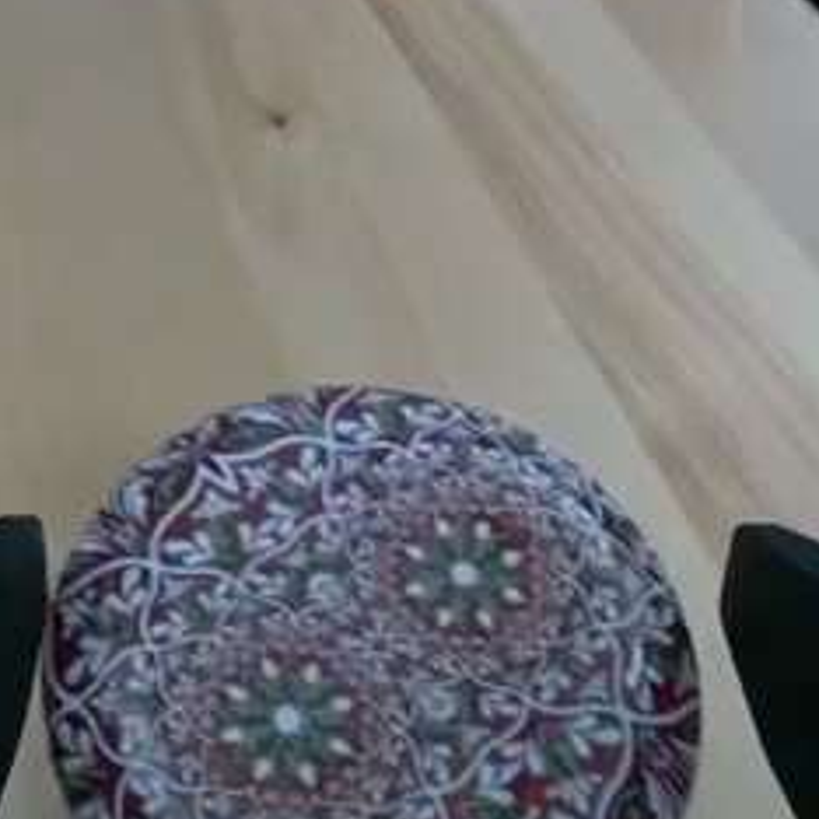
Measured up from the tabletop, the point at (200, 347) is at 0.0 in.
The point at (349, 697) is 1.6 in above the tabletop.
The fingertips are 1.7 in off the tabletop.
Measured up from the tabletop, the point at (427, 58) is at 0.0 in.
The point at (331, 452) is 1.6 in above the tabletop.
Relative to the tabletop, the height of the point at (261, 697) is 1.6 in.
